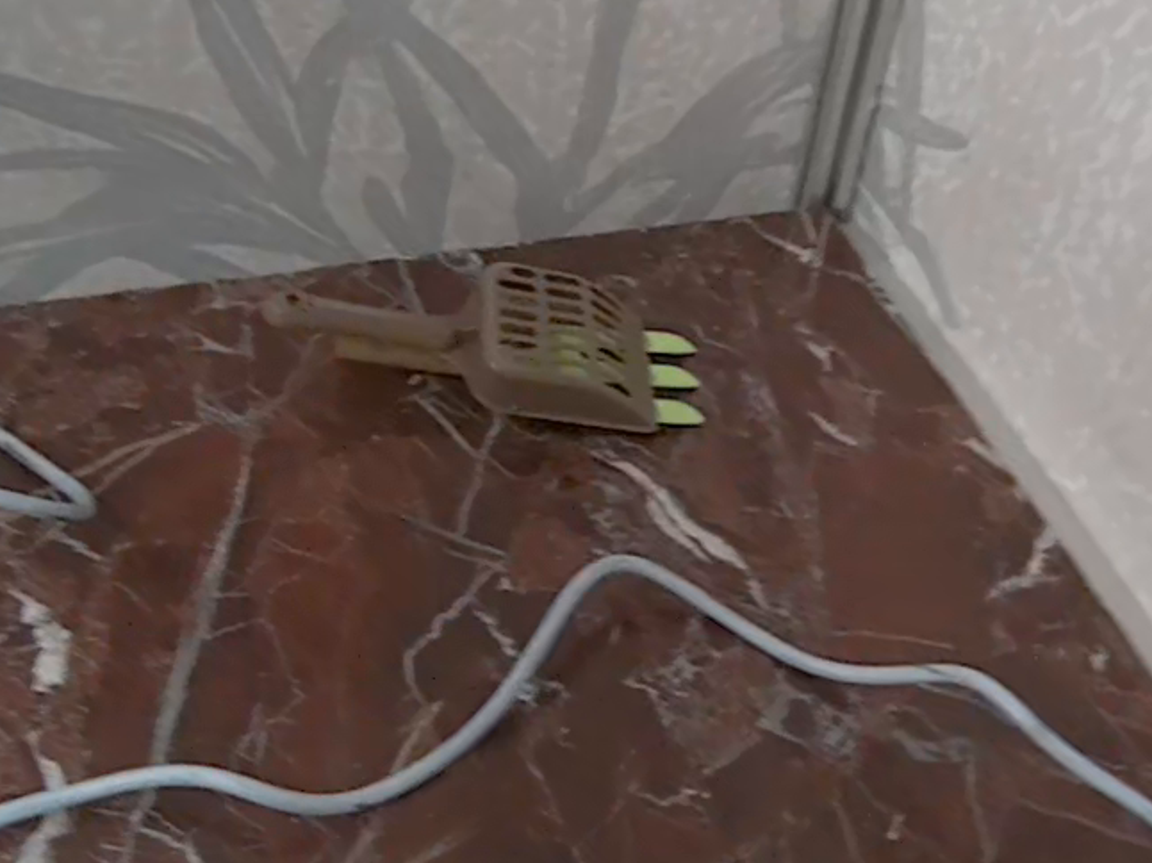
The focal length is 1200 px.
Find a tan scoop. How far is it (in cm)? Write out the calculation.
Position in the image: (544, 339)
Endpoints: (280, 294), (684, 372)
Span in pixels = sqrt((684 - 280)^2 + (372 - 294)^2) = 411 px
Real span ≈ 21.2 cm
Distance = focal length * real span / span in pixels = 1200 * 21.2 / 411 = 61.9 cm
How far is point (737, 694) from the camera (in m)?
0.532
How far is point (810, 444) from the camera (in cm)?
64.2
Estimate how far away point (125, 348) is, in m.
0.618
